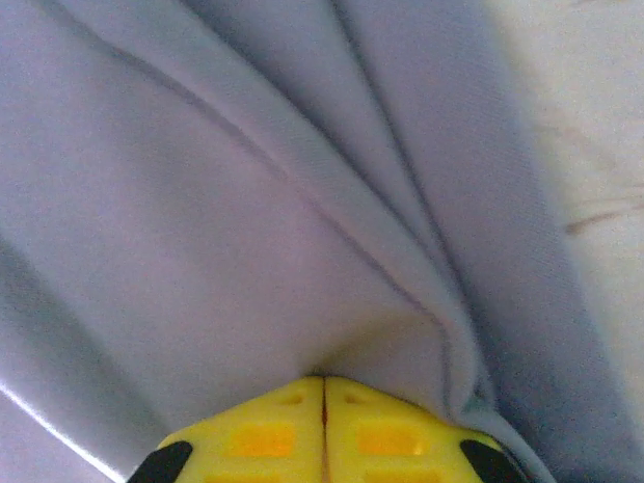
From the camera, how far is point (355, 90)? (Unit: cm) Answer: 6.8 centimeters
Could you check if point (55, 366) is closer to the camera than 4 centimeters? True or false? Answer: false
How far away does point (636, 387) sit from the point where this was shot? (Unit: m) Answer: 0.066 meters
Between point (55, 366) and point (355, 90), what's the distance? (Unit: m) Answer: 0.093 meters
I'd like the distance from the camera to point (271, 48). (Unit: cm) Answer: 7.0 centimeters
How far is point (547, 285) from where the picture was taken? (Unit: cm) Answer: 6.6 centimeters
